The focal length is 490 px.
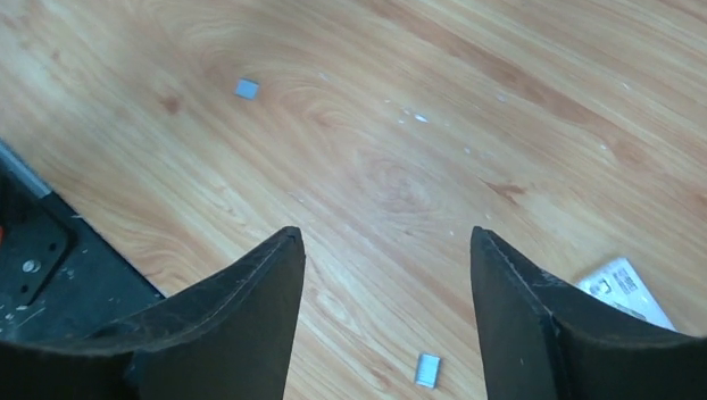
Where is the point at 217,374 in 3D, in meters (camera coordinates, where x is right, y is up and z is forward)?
(-0.021, -0.028, 0.079)

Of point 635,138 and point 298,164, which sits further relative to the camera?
point 298,164

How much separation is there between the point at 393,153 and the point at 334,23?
10.8 cm

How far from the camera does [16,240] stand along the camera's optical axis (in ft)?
1.339

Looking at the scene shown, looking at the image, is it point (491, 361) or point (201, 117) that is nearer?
point (491, 361)

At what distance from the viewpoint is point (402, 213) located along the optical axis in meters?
0.321

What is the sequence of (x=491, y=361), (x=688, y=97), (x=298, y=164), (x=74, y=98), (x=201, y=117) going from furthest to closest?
(x=74, y=98), (x=201, y=117), (x=298, y=164), (x=688, y=97), (x=491, y=361)

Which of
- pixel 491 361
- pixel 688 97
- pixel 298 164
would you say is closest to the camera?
pixel 491 361

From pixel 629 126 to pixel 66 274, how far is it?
1.380 feet

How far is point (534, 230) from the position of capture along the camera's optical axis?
294 mm

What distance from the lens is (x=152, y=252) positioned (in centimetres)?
37.8

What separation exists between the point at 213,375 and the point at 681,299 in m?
0.282

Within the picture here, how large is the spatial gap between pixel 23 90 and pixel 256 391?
45.0 centimetres

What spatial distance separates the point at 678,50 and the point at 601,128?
6.5 centimetres

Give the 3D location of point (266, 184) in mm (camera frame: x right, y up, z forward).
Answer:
(-61, 11, 354)

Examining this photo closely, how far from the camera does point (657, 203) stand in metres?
0.273

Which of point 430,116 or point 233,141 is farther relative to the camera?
point 233,141

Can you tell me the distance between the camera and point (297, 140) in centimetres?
35.0

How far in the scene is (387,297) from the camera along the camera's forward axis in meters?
0.319

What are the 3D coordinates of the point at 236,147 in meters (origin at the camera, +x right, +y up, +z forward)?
(-0.085, 0.039, 0.365)

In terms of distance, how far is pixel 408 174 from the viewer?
32.2cm

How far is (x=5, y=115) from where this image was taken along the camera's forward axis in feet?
1.444

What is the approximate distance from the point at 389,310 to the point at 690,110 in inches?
8.66
